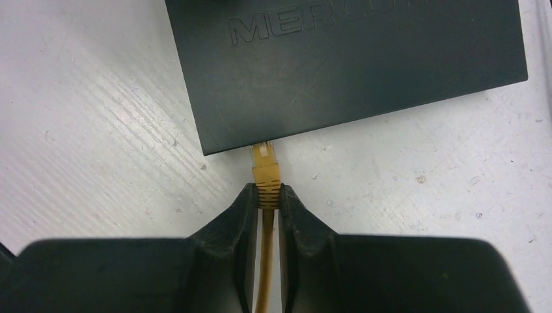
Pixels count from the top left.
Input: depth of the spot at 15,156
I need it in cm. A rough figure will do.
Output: 14 centimeters
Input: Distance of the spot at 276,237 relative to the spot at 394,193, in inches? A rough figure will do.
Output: 3 inches
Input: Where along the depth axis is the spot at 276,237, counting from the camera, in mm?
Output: 145 millimeters
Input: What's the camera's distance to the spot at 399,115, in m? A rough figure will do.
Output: 0.16 meters
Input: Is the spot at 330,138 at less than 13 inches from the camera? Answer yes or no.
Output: yes
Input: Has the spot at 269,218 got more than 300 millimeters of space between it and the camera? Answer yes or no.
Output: no
